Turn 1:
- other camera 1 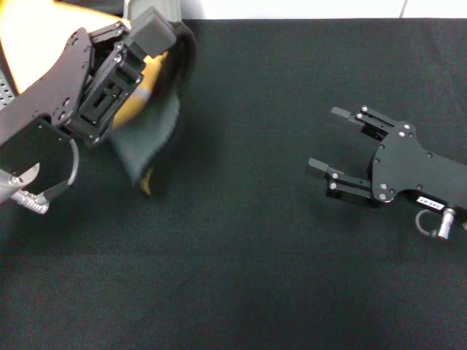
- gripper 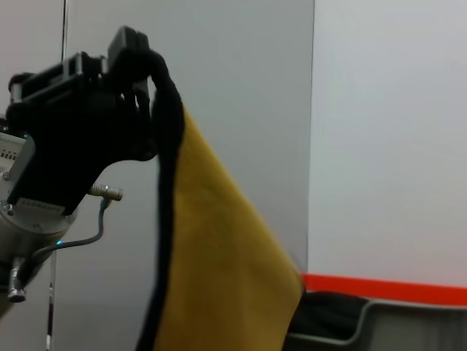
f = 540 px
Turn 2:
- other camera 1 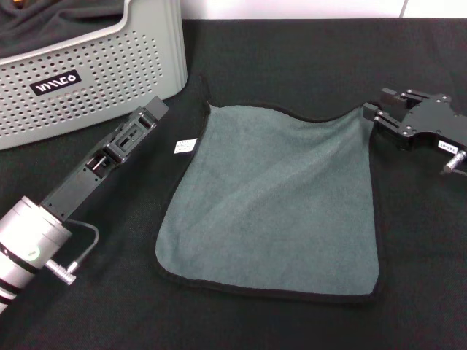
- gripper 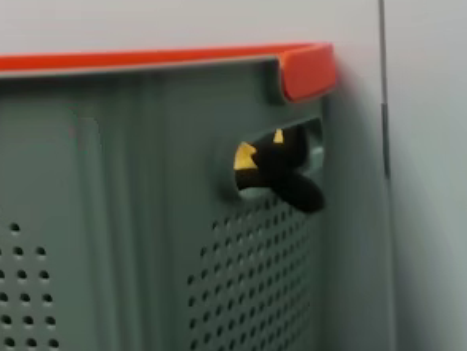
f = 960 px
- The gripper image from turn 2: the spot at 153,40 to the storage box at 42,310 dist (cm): 31.9
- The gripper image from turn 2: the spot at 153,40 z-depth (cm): 69.8
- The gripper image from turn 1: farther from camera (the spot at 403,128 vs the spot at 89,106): spot at 403,128
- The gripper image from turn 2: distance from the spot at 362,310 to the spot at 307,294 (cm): 7.1
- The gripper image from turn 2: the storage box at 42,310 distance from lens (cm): 41.9
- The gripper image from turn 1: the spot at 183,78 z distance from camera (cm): 81.6
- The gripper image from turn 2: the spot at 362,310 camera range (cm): 61.6
